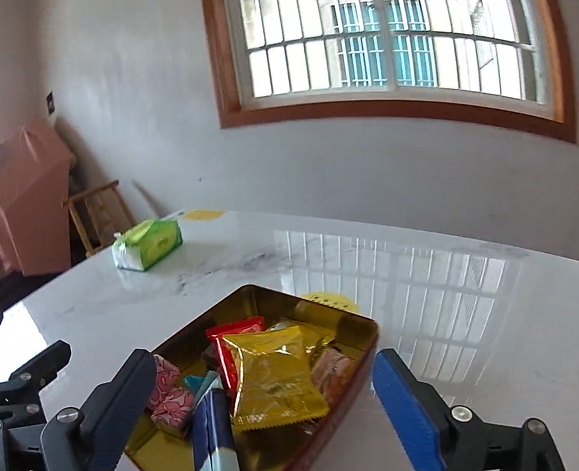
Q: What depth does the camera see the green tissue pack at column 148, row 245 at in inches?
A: 21.5 in
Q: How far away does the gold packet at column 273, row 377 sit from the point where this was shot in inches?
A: 8.2 in
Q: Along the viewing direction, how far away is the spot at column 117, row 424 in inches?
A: 2.5 in
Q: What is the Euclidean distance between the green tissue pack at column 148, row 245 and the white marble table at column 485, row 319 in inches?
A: 23.1 in
